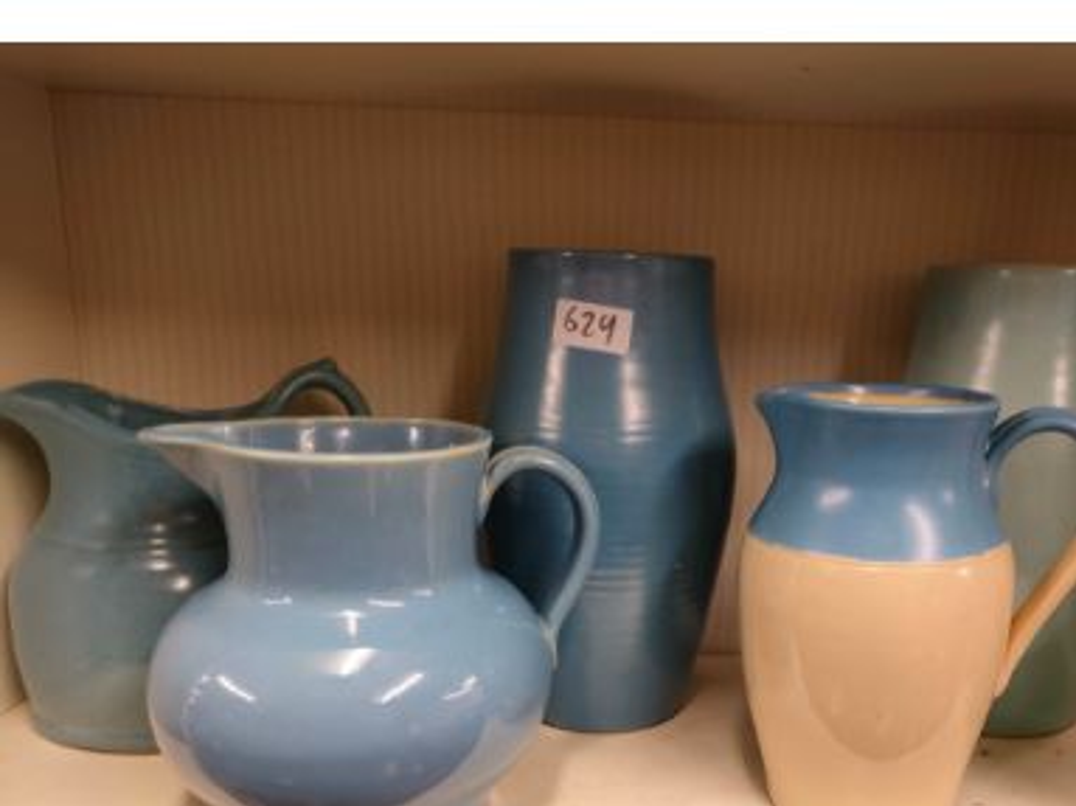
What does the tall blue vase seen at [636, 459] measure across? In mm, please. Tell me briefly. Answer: roughly 117 mm
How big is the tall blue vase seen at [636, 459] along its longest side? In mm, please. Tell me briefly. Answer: Maybe 244 mm.
